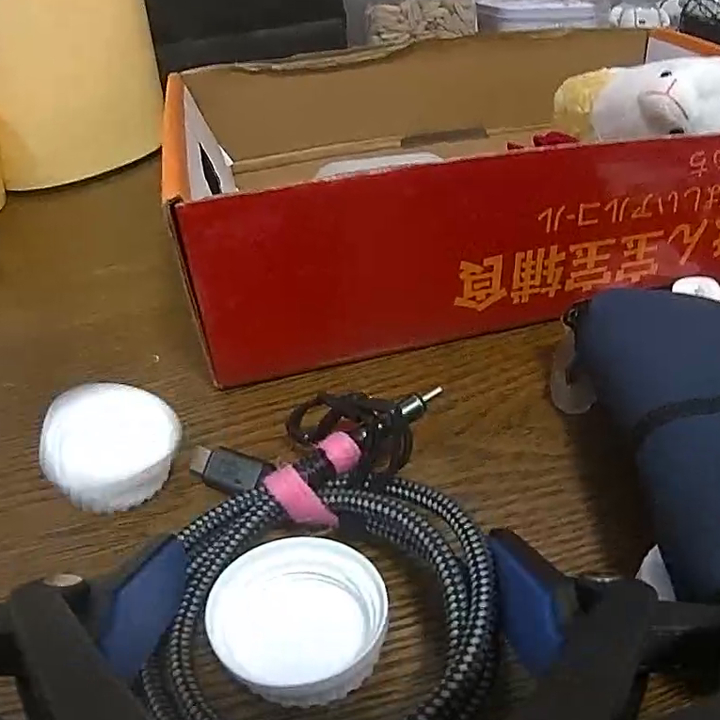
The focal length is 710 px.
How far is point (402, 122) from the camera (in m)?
0.429
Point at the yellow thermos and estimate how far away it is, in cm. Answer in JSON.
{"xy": [40, 8], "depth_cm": 38.6}
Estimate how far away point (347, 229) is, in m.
0.216
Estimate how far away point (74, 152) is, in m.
0.445
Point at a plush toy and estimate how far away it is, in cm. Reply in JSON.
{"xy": [661, 97], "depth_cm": 27.0}
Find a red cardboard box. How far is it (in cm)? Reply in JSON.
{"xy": [529, 252], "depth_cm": 23.5}
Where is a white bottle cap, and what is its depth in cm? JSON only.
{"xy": [296, 624], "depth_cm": 14.6}
